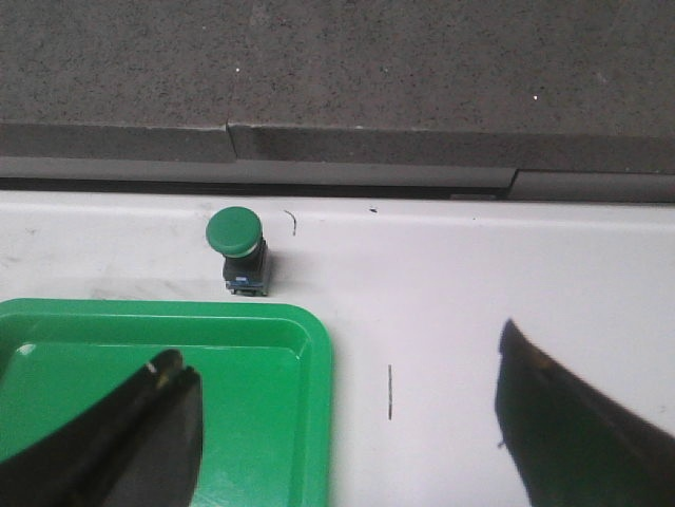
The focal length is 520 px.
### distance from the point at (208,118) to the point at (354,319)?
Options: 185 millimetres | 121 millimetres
185 millimetres

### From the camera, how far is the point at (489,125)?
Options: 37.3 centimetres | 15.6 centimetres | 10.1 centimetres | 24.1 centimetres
37.3 centimetres

